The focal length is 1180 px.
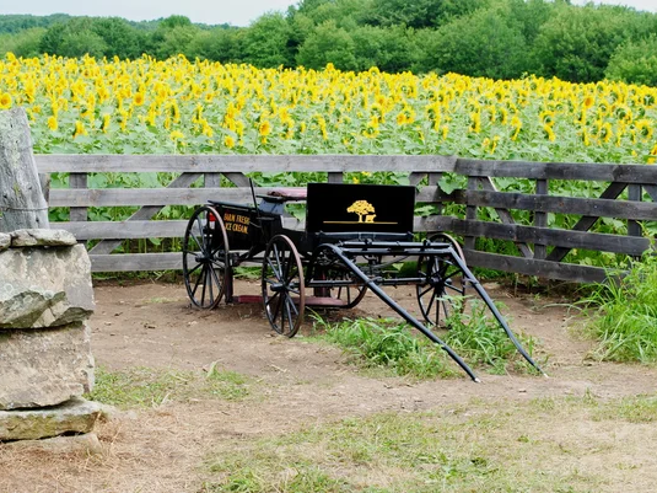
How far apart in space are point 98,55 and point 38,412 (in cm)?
3541

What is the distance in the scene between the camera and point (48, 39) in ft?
145

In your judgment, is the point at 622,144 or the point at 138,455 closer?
the point at 138,455

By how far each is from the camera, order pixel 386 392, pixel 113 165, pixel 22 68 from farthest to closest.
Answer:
pixel 22 68, pixel 113 165, pixel 386 392

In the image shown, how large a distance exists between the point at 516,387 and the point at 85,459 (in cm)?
263

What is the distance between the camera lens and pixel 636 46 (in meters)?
29.5

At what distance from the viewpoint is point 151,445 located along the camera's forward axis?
5.44 meters

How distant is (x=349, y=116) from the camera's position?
13506mm

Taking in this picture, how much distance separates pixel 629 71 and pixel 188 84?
1458 centimetres

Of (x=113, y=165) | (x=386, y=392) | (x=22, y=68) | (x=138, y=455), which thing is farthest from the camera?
(x=22, y=68)

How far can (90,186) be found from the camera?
10.8 m

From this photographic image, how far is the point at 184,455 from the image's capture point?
17.4 feet

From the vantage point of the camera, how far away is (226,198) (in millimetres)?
10512

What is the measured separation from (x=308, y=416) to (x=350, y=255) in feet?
6.21

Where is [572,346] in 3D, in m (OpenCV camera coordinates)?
(1.67, 0.68, 8.05)

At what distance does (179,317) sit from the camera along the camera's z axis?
901 centimetres

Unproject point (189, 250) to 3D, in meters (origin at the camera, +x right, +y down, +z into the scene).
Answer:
(-1.26, 0.03, 10.71)

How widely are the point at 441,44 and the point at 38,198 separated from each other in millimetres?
26350

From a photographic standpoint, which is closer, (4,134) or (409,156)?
(4,134)

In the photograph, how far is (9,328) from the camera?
5079mm

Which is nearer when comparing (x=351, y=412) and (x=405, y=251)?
(x=351, y=412)

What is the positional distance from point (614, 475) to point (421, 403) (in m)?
1.48

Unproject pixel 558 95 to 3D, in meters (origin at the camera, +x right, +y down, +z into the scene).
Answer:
(3.01, -1.98, 15.43)
